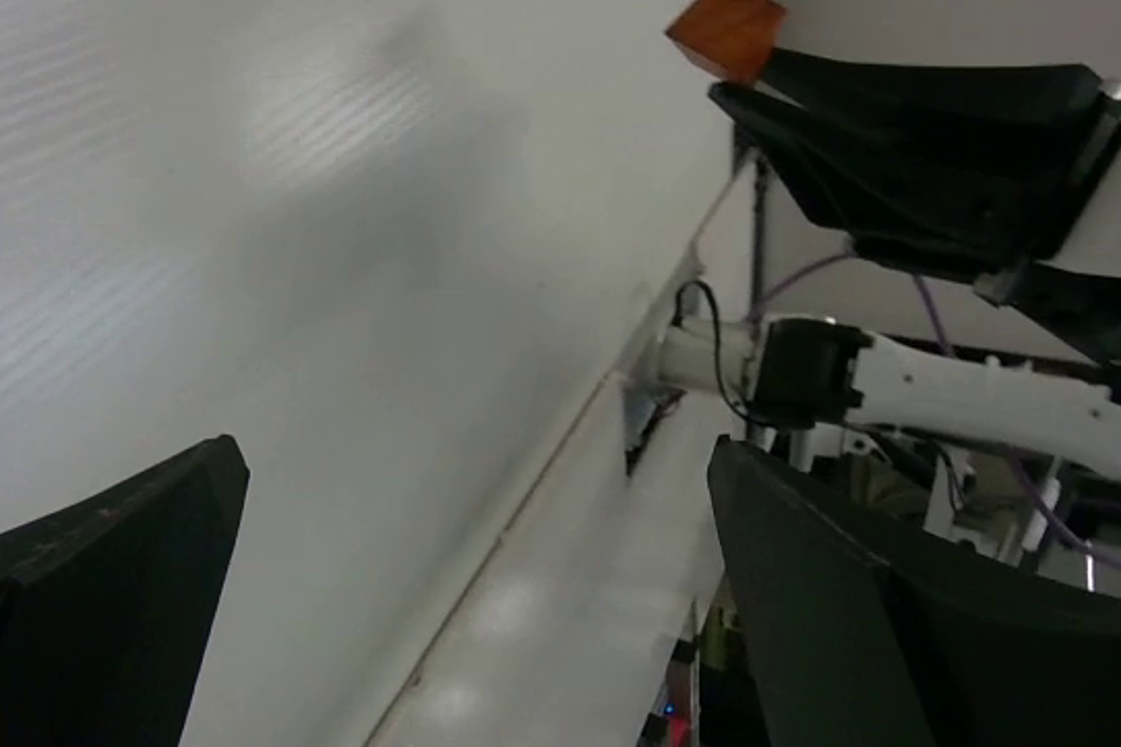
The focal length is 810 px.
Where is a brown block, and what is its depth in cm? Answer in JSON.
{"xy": [722, 34], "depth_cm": 28.5}
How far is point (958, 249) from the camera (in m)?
0.29
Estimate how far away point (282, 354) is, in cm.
30.1
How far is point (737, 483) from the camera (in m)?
0.13
